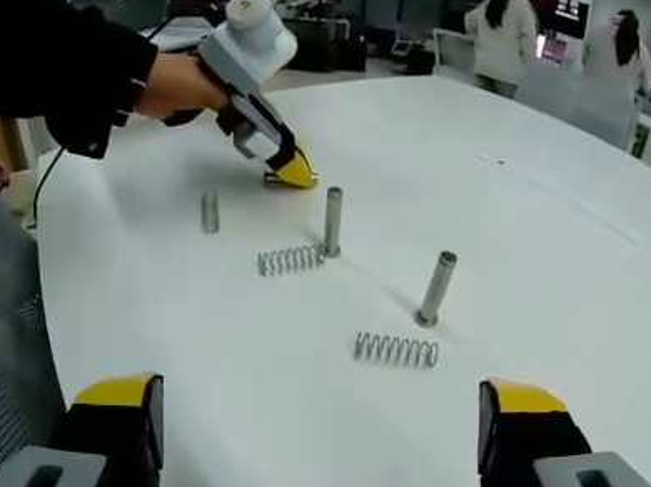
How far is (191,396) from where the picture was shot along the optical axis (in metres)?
0.183

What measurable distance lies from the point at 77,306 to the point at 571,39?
11.571 ft

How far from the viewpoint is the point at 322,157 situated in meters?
0.454

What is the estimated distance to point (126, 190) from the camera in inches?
14.26

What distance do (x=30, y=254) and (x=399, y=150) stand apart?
0.482 meters

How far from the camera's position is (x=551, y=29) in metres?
2.235

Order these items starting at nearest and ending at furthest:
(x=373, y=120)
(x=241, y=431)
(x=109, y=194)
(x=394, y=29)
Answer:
(x=241, y=431) → (x=109, y=194) → (x=373, y=120) → (x=394, y=29)

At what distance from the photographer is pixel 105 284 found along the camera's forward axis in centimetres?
24.5

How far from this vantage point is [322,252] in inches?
11.71

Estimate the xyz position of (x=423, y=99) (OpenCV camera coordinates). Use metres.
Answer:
(0.235, -0.342, 0.770)

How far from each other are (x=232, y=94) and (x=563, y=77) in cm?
119.1

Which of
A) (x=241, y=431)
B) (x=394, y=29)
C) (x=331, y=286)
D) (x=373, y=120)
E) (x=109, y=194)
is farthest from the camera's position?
(x=394, y=29)

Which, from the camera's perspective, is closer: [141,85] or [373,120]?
[141,85]

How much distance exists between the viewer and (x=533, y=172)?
48.2cm

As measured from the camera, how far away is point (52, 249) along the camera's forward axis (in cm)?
27.1

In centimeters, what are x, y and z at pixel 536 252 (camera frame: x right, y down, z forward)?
(21.6, 1.1, 31.6)

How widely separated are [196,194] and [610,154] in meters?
0.946

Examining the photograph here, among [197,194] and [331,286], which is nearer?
[331,286]

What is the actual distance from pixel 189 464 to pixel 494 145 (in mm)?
625

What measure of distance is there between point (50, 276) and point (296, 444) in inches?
9.93

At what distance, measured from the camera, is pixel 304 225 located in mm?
326

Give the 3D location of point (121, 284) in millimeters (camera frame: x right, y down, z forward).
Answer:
(-163, 34, 248)

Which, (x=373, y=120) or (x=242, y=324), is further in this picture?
(x=373, y=120)
